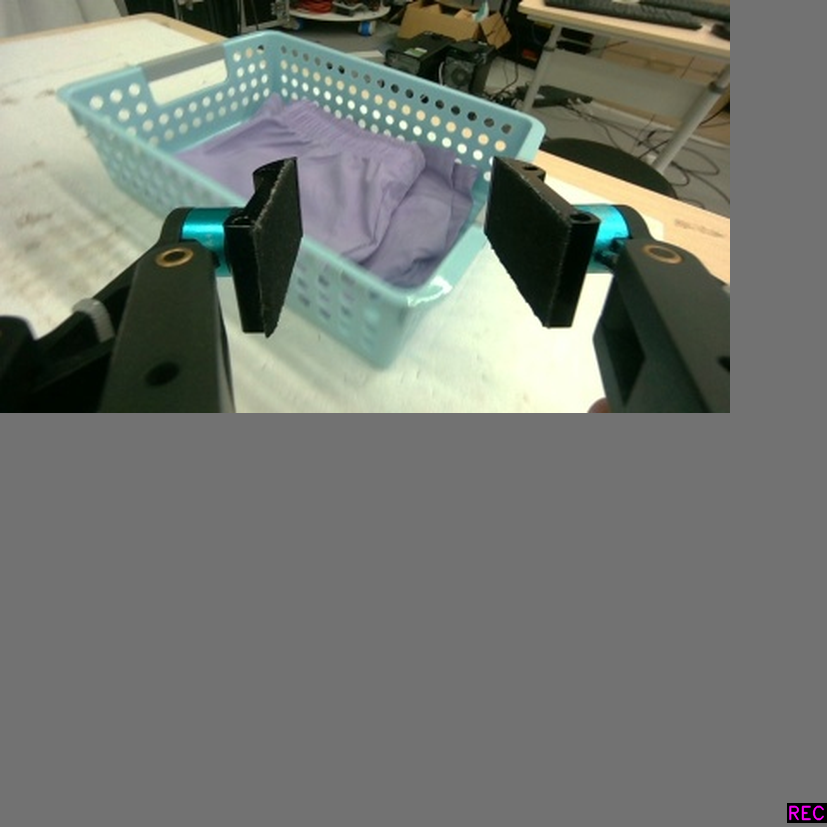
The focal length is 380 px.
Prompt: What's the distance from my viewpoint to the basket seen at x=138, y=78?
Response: ~12 in.

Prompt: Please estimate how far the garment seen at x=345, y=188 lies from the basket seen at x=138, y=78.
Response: ~7 in.

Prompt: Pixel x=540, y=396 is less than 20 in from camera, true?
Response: Yes.

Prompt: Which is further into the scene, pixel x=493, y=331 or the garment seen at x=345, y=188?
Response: The garment seen at x=345, y=188.

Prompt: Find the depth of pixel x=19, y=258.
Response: ~10 in.

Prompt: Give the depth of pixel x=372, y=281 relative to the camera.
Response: ~6 in.

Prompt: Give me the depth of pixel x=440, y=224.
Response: ~12 in.

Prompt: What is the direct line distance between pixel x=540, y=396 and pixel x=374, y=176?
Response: ~7 in.

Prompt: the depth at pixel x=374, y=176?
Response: ~12 in.

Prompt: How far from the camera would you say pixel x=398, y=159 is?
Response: ~12 in.

